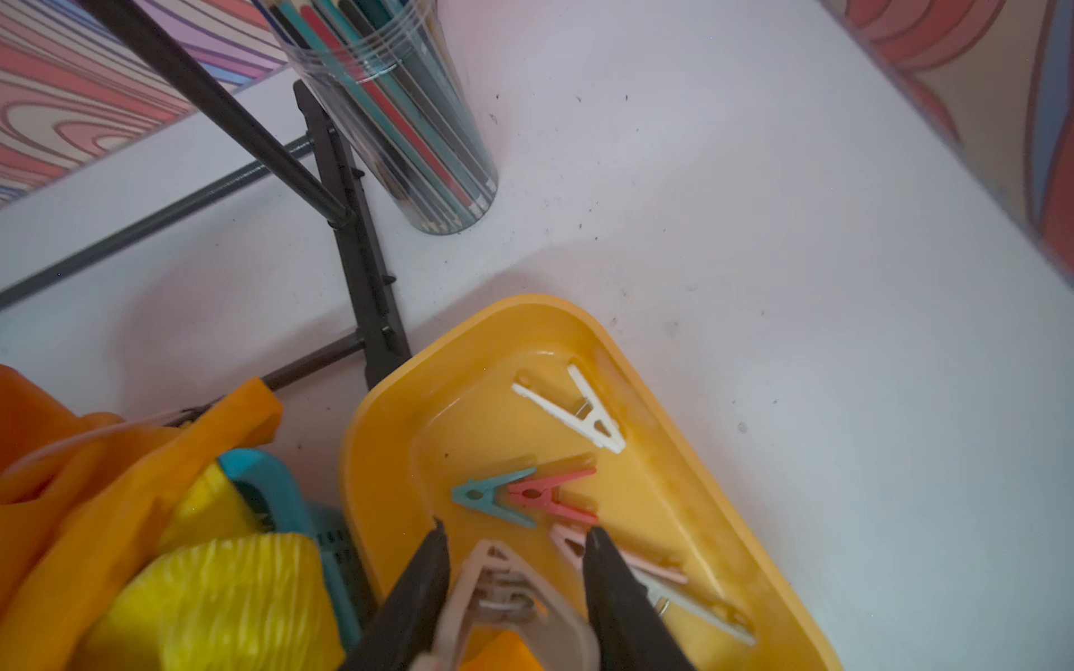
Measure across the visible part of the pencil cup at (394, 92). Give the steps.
Physical size: about 7.1 cm
Opposite edges: (338, 128), (449, 59)
Size in the image = sqrt((449 - 338)^2 + (128 - 59)^2) = 131 px
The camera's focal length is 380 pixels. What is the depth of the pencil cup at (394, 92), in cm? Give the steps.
Depth = focal length * physical size / size in the image = 380 * 7.1 / 131 = 20.6 cm
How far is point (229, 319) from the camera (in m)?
0.321
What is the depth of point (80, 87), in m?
0.375
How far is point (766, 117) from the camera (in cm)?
29.0
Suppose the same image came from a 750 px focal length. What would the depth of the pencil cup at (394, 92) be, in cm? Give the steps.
Depth = focal length * physical size / size in the image = 750 * 7.1 / 131 = 40.6 cm
